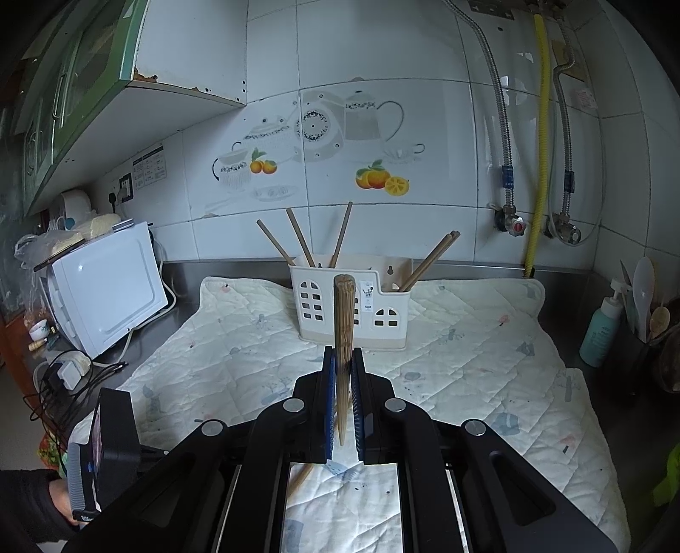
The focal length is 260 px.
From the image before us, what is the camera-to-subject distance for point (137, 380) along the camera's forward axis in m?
0.349

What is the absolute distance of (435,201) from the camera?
0.442 metres

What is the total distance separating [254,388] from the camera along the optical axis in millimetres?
352

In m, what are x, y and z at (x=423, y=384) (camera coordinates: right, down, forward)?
(0.120, 0.134, 0.341)

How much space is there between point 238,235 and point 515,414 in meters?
0.630

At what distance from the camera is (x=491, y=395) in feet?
0.971

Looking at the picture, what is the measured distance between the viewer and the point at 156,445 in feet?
0.781

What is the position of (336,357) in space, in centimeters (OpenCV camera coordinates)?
(-0.1, 3.0, 11.4)

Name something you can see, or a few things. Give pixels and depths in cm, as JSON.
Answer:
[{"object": "tabletop", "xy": [182, 309], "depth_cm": 63.9}]

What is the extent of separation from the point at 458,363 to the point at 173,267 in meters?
0.748

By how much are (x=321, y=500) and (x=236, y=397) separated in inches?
7.83

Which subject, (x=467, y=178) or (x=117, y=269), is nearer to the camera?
(x=467, y=178)

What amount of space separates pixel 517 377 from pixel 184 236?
797 mm

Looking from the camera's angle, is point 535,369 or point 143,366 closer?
point 535,369

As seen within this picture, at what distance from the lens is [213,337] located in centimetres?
48.2

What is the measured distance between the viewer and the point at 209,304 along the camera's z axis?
0.600 meters

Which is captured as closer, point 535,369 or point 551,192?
point 535,369

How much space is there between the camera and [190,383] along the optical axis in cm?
35.8
